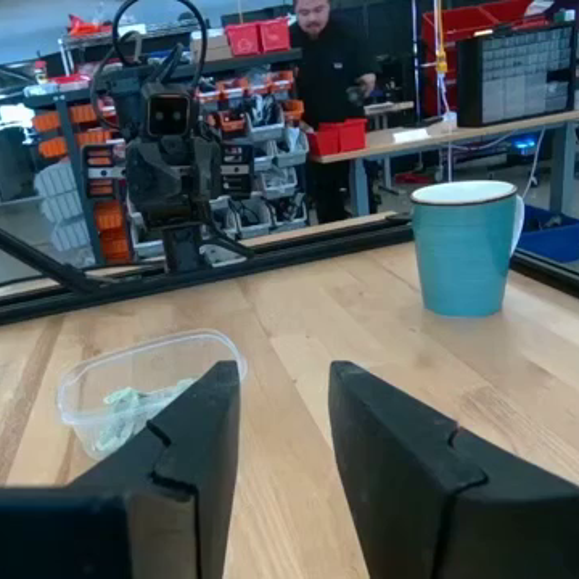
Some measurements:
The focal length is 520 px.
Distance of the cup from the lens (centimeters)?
approximately 46.5 cm
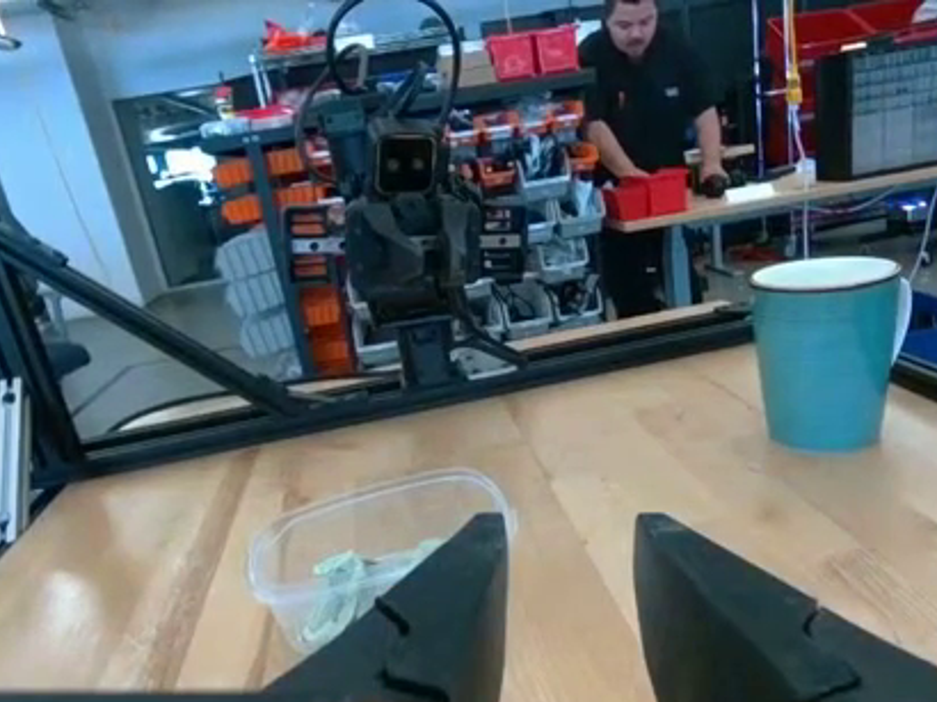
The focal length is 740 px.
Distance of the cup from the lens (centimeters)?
approximately 46.6 cm
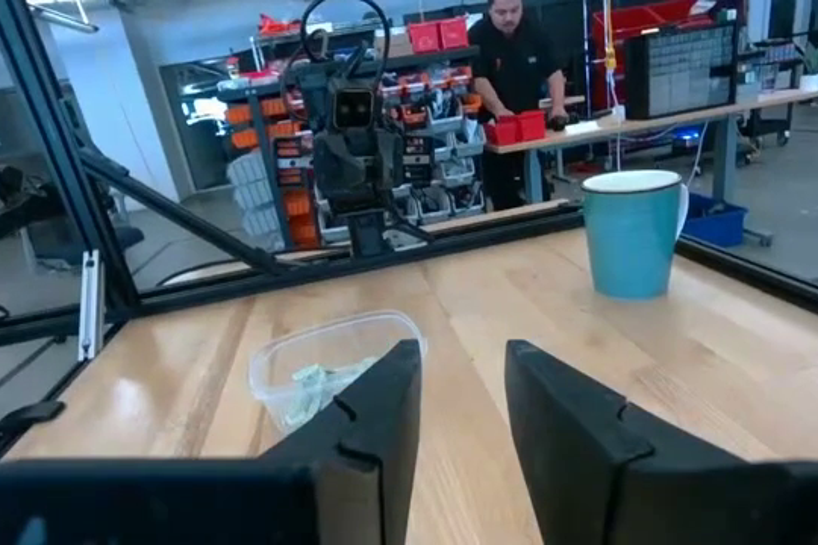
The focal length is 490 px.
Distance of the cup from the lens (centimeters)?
approximately 46.6 cm
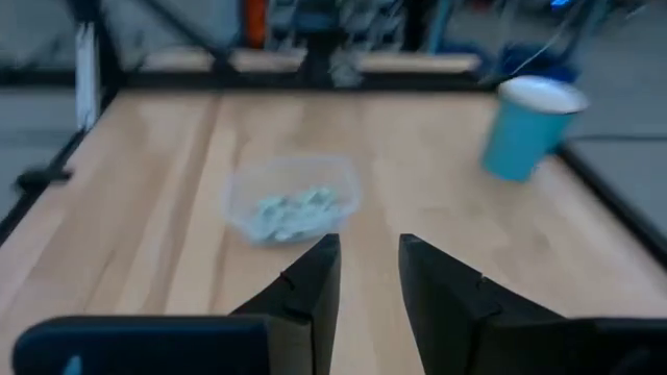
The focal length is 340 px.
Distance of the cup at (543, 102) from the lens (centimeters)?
approximately 40.1 cm
